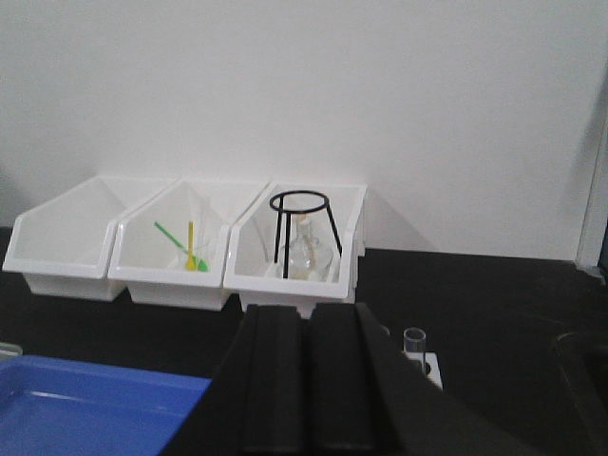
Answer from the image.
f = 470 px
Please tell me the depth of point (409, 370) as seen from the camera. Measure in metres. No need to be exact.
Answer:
Looks like 0.09 metres.
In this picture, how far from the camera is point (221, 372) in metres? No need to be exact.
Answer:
Around 0.09 metres.
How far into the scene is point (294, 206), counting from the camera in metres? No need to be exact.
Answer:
Estimated at 0.68 metres.
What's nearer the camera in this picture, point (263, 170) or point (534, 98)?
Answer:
I'd say point (534, 98).
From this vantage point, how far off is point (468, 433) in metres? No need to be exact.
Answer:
Approximately 0.07 metres.
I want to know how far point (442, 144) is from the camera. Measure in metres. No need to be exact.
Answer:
The camera is 0.69 metres from point (442, 144).
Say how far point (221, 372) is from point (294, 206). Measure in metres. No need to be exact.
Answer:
About 0.59 metres apart.
